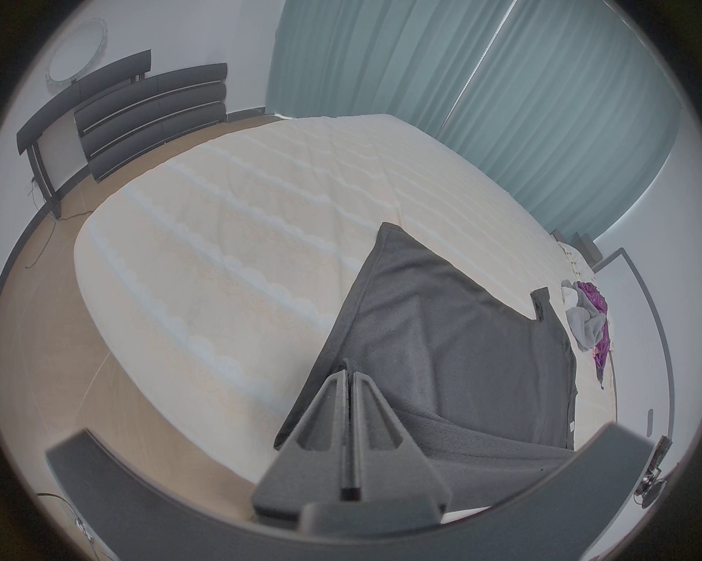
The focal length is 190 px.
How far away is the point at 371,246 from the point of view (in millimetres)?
238

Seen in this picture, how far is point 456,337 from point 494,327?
9.5cm

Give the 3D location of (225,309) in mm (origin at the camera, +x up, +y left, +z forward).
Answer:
(-25, 108, 145)

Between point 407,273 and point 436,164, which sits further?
point 436,164

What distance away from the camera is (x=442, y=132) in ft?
3.450

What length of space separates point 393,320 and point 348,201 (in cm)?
19.1

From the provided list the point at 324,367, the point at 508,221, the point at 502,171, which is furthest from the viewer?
the point at 502,171

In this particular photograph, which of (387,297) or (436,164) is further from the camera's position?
(436,164)

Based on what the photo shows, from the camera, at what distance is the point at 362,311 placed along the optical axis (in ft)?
0.604

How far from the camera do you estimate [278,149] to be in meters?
0.309

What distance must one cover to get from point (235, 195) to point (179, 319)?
17.3cm

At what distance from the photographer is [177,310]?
129mm

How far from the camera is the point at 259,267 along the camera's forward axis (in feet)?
0.576

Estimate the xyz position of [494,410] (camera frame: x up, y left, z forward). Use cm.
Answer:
(-15.9, -17.6, 16.6)

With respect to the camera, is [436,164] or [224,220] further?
[436,164]

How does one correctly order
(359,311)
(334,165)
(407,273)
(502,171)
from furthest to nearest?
(502,171)
(334,165)
(407,273)
(359,311)

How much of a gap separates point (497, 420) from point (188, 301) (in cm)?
35.7

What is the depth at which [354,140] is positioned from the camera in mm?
444

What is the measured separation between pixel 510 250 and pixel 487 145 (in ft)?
3.756

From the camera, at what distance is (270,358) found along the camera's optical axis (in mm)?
139

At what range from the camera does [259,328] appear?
147 mm

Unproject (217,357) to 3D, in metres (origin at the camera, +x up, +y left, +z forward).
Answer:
(-0.061, 0.106, 0.125)

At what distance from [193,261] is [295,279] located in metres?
0.108
